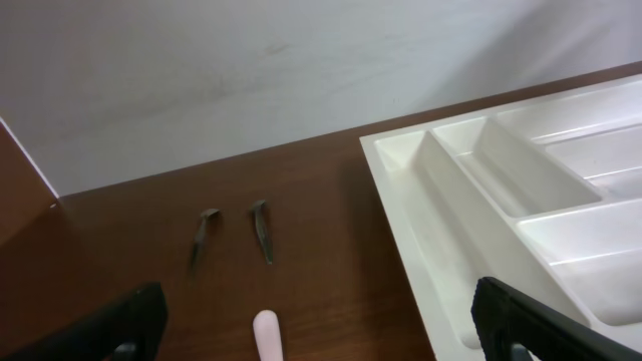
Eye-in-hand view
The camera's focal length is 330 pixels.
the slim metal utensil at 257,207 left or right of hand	left
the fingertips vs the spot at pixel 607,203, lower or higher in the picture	lower
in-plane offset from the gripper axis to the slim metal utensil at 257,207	left by 9.1 cm and down by 16.0 cm
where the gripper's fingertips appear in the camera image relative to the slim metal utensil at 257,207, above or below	below
